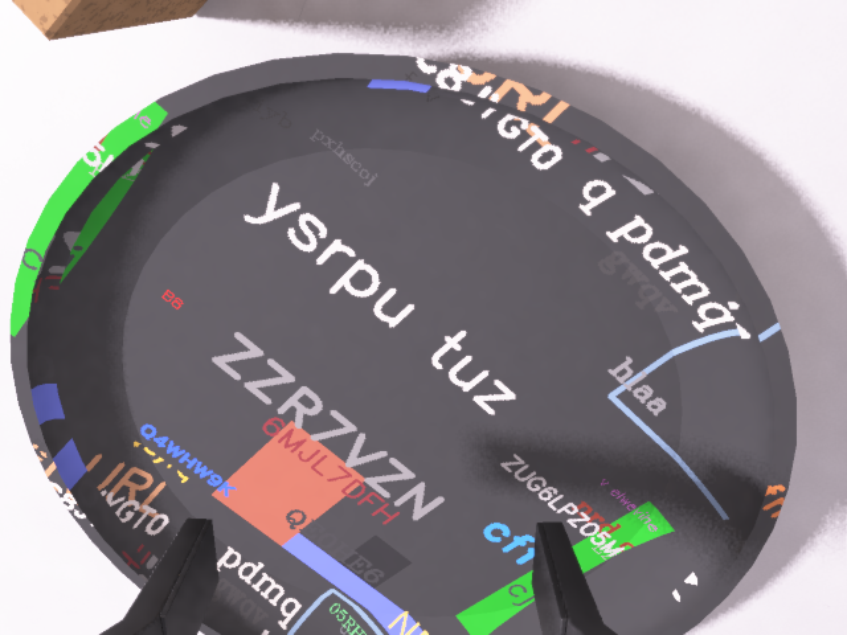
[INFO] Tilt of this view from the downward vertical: 29 deg
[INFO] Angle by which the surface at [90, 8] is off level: 90 deg
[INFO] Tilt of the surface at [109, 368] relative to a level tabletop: 24 deg
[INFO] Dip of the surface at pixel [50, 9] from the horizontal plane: 0 deg
